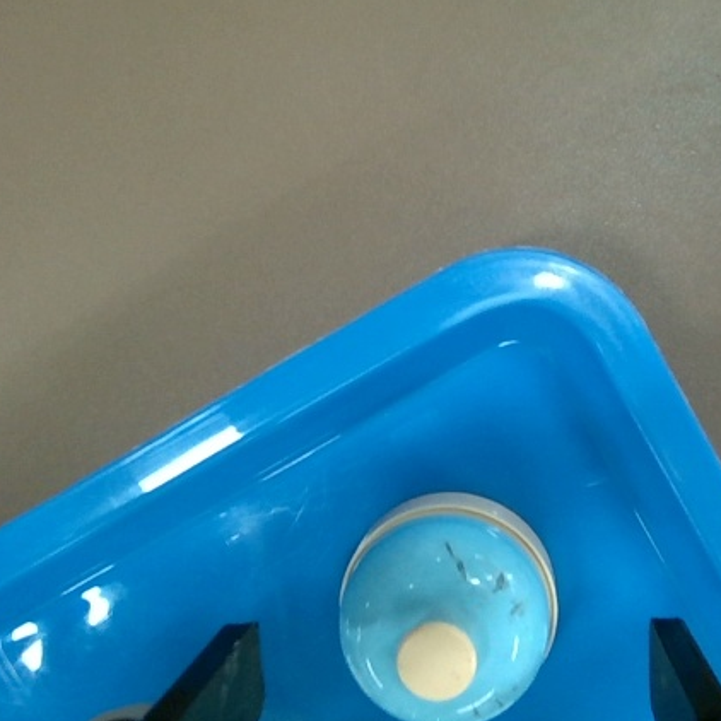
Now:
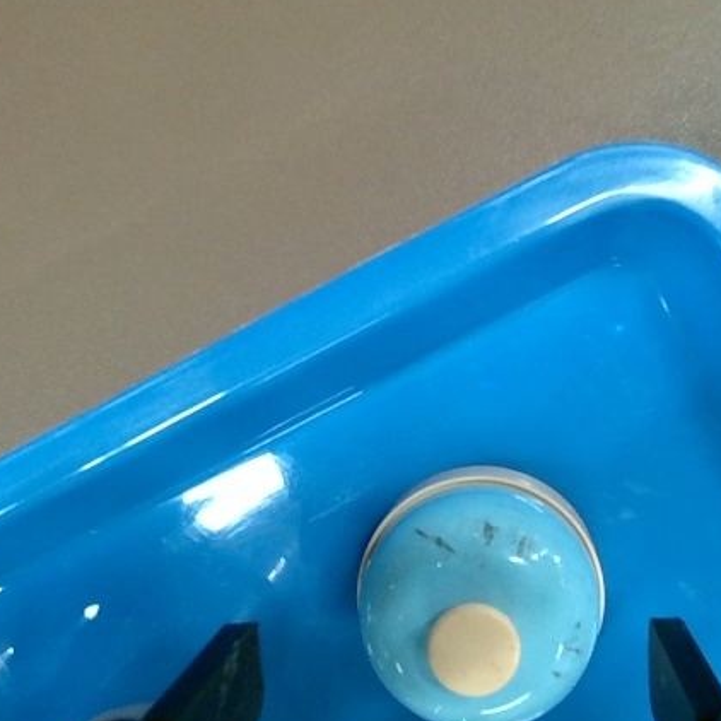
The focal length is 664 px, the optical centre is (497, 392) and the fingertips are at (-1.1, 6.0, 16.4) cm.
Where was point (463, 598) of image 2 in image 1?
[427, 616]
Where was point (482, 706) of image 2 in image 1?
[445, 708]
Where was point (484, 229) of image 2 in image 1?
[418, 309]
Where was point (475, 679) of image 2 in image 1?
[438, 685]
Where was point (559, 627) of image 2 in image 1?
[511, 639]
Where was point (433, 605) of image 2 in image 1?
[402, 622]
